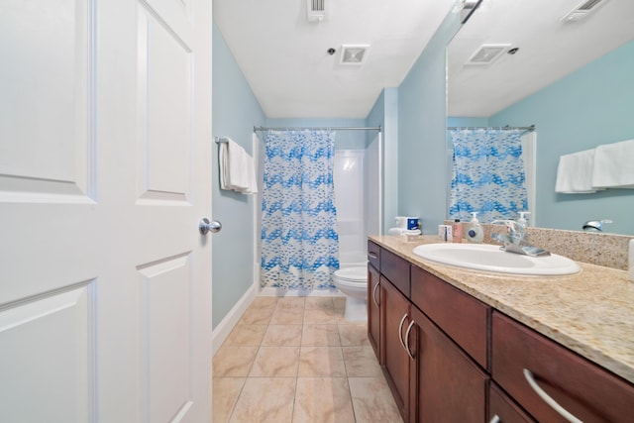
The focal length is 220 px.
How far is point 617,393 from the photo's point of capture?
0.89ft

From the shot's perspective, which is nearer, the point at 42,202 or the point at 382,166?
the point at 42,202

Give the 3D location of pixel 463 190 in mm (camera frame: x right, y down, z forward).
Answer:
(898, -128, 1325)

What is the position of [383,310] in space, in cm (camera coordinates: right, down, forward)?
(37, 55, 119)

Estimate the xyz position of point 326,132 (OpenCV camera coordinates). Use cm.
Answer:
(11, -91, 247)

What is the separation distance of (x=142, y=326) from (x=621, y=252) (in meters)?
1.39

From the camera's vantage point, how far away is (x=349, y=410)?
1.08 meters

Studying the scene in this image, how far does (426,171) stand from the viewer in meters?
1.67

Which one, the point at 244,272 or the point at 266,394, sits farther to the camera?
the point at 244,272

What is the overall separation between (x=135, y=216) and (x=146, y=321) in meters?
0.27

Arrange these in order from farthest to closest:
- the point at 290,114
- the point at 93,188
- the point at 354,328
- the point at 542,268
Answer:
the point at 290,114 → the point at 354,328 → the point at 542,268 → the point at 93,188

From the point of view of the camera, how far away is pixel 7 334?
31 centimetres

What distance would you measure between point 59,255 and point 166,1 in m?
0.73

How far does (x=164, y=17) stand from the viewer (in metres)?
0.61

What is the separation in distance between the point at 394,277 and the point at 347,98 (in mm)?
2073

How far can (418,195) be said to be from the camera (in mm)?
1809

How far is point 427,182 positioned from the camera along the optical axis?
1.67 metres

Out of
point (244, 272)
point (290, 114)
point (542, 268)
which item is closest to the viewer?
point (542, 268)

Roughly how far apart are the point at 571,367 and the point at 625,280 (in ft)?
1.69

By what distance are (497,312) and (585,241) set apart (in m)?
0.63

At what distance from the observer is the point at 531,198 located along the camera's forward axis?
93 centimetres

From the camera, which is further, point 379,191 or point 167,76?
point 379,191

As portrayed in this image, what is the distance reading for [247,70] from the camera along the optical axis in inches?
76.7
